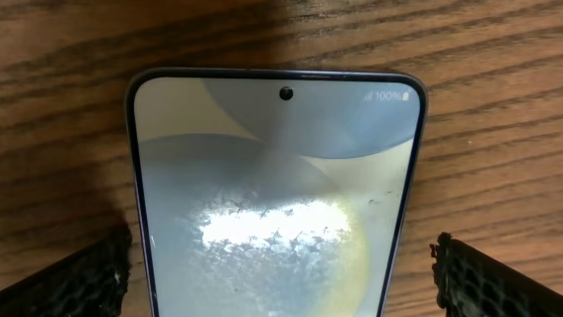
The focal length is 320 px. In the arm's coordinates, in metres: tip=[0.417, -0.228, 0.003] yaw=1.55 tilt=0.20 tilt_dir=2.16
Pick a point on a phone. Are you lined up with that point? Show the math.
Phone: at (274, 151)
Where the gripper would land: (277, 236)
Error right in the image ≈ -0.002 m
Error up in the image ≈ 0.029 m
Image right, in the arm's axes = (cos(yaw), sin(yaw)) = (cos(1.55), sin(1.55)) = (0.021, 1.000)
Image up, in the arm's axes = (-sin(yaw), cos(yaw)) = (-1.000, 0.021)
Move = error right * image right + error up * image up = -0.002 * (0.021, 1.000) + 0.029 * (-1.000, 0.021) = (-0.029, -0.001) m
Goal = tip + move = (0.417, -0.228) + (-0.029, -0.001) = (0.388, -0.229) m
Distance to move = sqrt((-0.029)^2 + (-0.001)^2) = 0.029 m
Lined up (within 0.02 m)? 0.029 >= 0.02, so no
